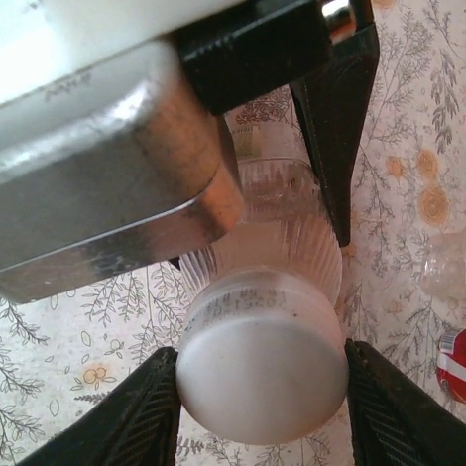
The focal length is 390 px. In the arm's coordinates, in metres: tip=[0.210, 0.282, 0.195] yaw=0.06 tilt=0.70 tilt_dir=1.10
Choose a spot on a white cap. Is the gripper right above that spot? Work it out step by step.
White cap: at (263, 362)
Spot straight below the gripper: (262, 360)
Gap right in the image ≈ -0.007 m
Gap up in the image ≈ 0.003 m
Image right, in the arm's axes = (cos(yaw), sin(yaw)) = (cos(0.06), sin(0.06)) = (0.998, 0.060)
Image up, in the arm's axes = (-sin(yaw), cos(yaw)) = (-0.060, 0.998)
Move = gap right · image right + gap up · image up = -0.007 · (0.998, 0.060) + 0.003 · (-0.060, 0.998) = (-0.007, 0.003) m
New position = tip + move = (0.210, 0.282) + (-0.007, 0.003) = (0.203, 0.285) m
Distance to move = √((-0.007)² + 0.003²) = 0.008 m
Lined up (within 0.02 m)? 0.008 < 0.02, so yes
